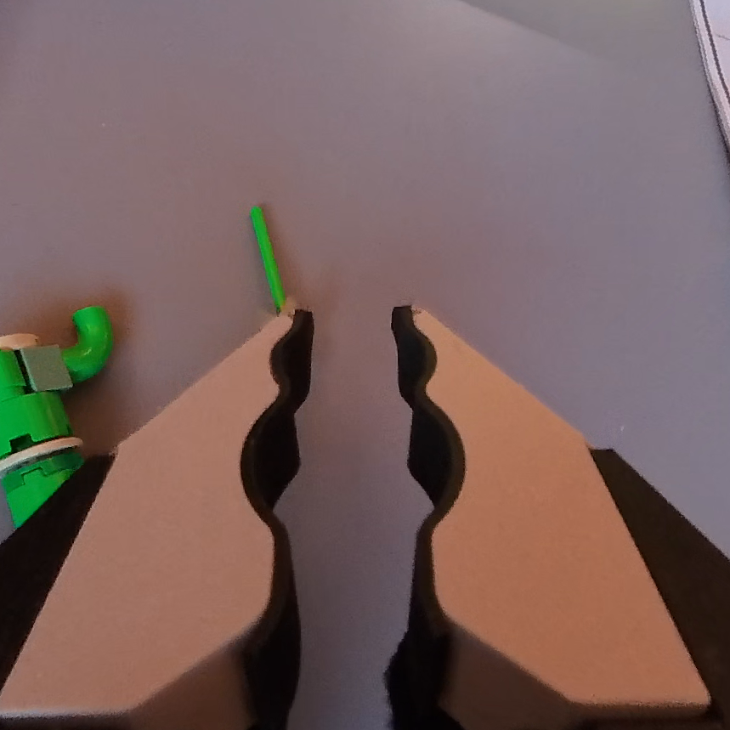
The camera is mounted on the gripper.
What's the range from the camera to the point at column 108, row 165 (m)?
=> 0.176m.
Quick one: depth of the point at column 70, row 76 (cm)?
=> 17.9cm.
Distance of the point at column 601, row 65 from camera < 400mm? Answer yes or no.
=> Yes.
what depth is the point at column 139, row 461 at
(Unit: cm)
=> 9.3cm.
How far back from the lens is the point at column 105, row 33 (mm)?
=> 187mm.
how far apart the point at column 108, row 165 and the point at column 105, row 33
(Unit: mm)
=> 40mm.
